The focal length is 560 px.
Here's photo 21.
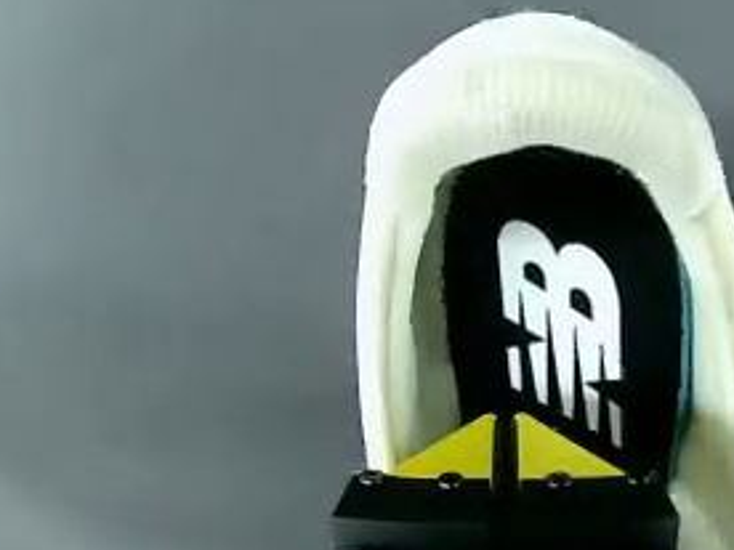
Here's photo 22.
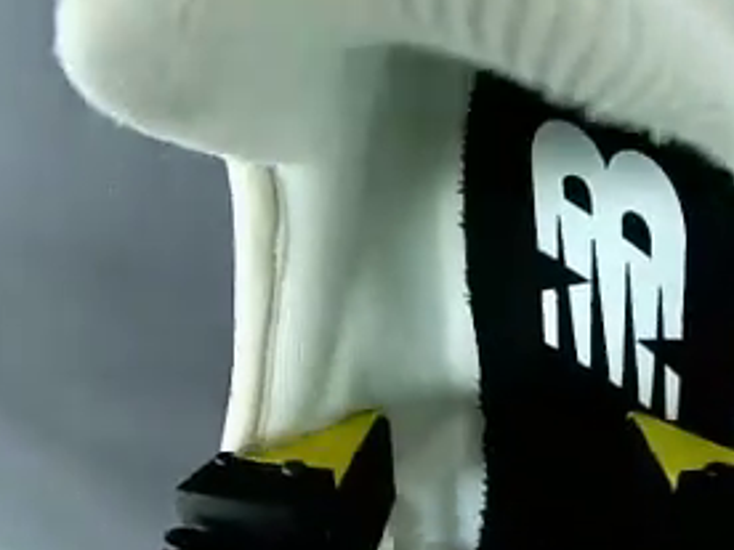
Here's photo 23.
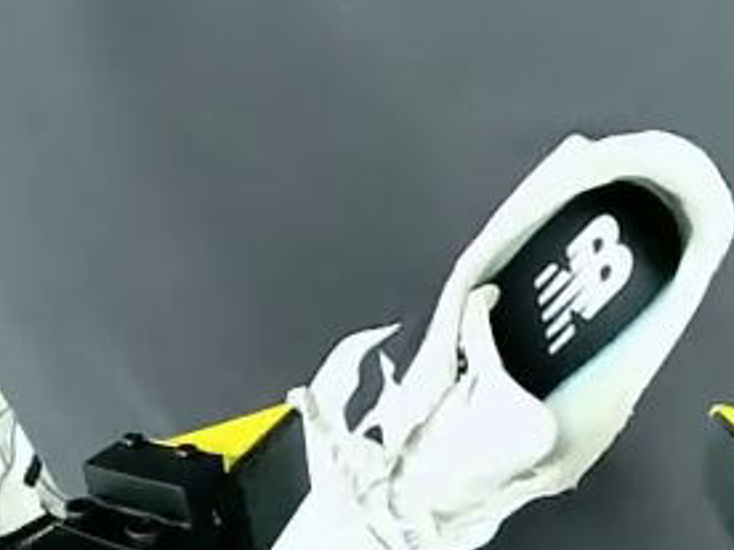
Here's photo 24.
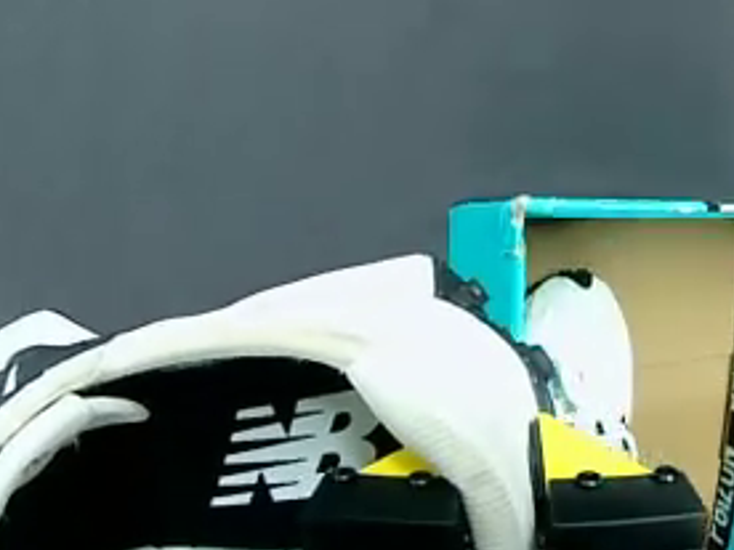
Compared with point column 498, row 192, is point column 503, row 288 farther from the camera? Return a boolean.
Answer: False
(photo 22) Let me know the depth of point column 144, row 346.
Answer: 203 millimeters.
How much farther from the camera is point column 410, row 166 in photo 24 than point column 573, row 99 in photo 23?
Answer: 157 millimeters.
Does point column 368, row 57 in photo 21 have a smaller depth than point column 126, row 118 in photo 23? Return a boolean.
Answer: True
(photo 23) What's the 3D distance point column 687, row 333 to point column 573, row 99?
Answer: 136 millimeters.
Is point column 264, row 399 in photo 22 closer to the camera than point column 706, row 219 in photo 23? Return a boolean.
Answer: True
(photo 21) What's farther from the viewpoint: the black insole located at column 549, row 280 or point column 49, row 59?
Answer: Point column 49, row 59.
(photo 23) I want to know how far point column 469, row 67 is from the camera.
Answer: 270 millimeters.
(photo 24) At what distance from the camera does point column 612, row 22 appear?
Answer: 412 millimeters.
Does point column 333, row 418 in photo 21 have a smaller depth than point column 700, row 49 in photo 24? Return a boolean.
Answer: True
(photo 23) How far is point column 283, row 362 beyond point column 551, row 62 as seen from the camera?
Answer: 43 millimeters.
